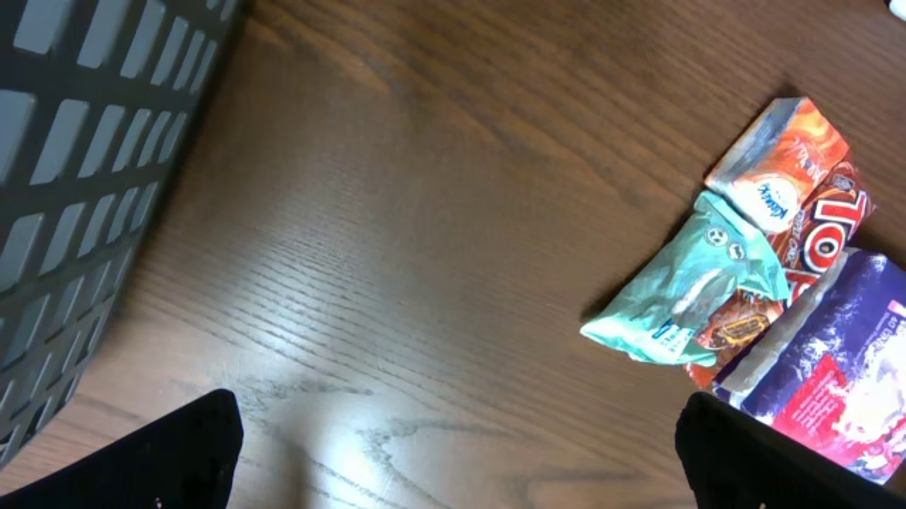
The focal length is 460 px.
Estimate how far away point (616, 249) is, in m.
0.311
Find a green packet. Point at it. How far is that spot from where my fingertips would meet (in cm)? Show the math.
Where the fingertips would meet: at (451, 417), depth ≈ 9.5 cm
Green packet: at (718, 260), depth ≈ 28.1 cm
Ahead = object depth − fingertip depth = 28.1 − 9.5 = 18.6 cm
Right of the fingertips ≈ 16.3 cm
Down from the fingertips ≈ -3.0 cm
Distance = √(ahead² + right² + down²) = √(18.6² + 16.3² + (-3.0)²) = 24.9 cm
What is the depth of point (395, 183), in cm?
28.4
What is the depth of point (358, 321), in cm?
29.9
